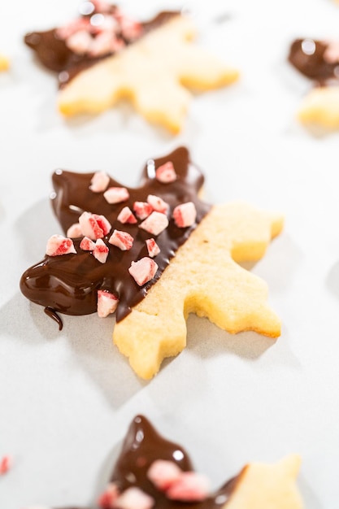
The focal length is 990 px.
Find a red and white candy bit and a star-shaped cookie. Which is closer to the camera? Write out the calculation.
Red and white candy bit: pixel (189, 488), depth ≈ 24.4 cm
Star-shaped cookie: pixel (154, 259), depth ≈ 28.5 cm
Depths: 24.4 < 28.5
Closer: red and white candy bit
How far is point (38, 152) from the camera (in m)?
0.332
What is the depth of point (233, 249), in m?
0.295
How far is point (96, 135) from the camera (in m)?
0.339
